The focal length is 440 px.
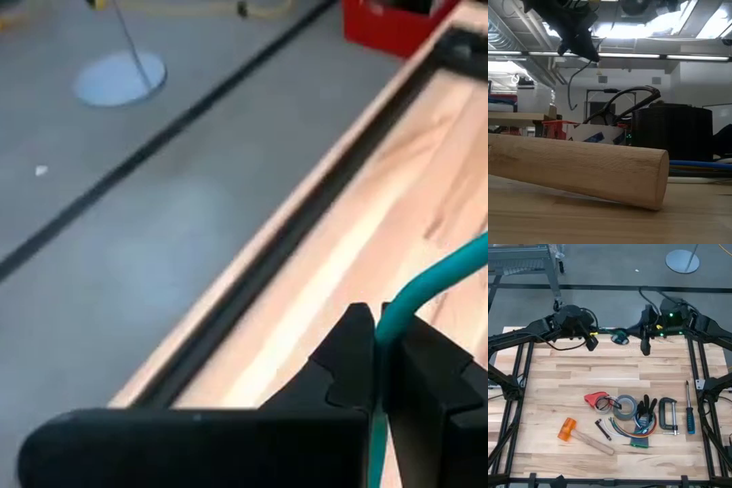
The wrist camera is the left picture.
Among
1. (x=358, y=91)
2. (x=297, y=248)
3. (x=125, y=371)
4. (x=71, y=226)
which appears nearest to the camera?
(x=297, y=248)

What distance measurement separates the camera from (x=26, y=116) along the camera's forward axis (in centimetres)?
202.3

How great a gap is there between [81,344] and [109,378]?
5.67 inches

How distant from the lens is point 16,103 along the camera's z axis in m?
2.080

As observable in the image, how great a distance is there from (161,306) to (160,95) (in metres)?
1.034

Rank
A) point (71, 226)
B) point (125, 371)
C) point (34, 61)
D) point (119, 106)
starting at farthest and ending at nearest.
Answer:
point (34, 61), point (119, 106), point (71, 226), point (125, 371)

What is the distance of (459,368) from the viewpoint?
0.064 metres

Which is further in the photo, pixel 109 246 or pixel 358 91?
pixel 358 91

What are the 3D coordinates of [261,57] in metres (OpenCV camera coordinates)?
(0.090, -0.857, 2.037)

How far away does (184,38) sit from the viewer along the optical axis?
7.310 ft

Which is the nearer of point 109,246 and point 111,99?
point 109,246

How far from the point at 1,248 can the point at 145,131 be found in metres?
0.660

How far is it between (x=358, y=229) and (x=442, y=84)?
262 millimetres

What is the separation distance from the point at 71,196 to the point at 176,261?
520mm

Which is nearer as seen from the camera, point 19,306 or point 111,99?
point 19,306

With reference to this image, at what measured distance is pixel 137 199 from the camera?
163.1cm

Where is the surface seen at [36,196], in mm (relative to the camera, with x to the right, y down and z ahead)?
(-729, -172, 1722)

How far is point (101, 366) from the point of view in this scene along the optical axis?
4.209 ft

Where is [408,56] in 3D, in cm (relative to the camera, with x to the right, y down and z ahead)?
(73.1, -84.0, 185.8)

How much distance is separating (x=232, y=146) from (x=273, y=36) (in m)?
0.782

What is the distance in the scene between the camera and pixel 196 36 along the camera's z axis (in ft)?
7.297

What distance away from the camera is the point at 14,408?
1.257 meters

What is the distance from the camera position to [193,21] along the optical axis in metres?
2.316
